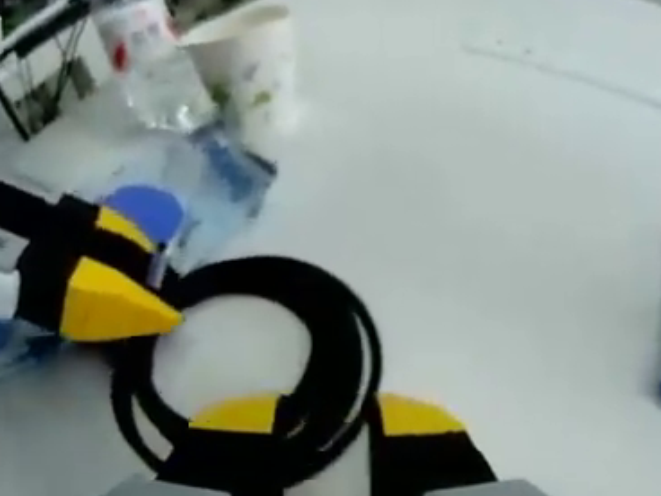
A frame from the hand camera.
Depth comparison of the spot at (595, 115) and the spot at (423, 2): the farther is the spot at (423, 2).
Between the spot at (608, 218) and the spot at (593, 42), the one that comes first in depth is the spot at (608, 218).
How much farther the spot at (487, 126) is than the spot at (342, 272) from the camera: five centimetres.
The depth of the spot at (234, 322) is sixteen centimetres.
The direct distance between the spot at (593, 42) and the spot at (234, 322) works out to forty-five centimetres.
